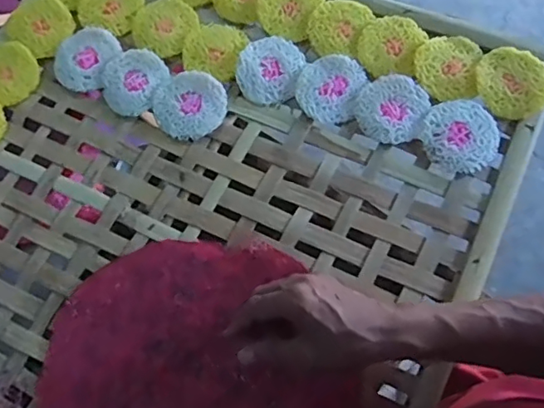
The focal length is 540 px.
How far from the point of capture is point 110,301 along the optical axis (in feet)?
1.779

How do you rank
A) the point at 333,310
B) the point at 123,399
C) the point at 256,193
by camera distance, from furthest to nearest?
the point at 256,193 > the point at 123,399 > the point at 333,310

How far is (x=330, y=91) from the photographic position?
0.581 metres

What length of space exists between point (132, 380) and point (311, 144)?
29.0 centimetres

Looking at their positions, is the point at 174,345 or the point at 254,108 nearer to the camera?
the point at 174,345

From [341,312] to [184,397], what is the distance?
176 mm

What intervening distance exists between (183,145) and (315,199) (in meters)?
0.153

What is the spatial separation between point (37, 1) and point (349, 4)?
1.221 ft

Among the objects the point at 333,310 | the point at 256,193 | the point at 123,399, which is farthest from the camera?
the point at 256,193

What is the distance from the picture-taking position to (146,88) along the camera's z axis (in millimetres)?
599

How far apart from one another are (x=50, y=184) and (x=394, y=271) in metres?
0.372

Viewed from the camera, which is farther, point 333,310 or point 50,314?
point 50,314

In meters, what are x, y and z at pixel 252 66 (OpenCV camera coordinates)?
(-0.021, -0.152, 0.592)

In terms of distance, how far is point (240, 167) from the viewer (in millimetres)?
576

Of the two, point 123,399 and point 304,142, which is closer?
point 123,399

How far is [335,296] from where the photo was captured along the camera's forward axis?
17.72 inches

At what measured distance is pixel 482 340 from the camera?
43.0 cm

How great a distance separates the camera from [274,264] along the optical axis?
538 millimetres

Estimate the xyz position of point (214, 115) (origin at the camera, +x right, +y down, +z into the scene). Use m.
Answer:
(-0.062, -0.096, 0.584)

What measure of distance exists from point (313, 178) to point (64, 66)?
12.44 inches

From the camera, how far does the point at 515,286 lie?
1.386 metres

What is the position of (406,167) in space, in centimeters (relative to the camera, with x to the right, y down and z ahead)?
(14.0, -3.8, 56.0)

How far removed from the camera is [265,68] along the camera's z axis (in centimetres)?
59.2
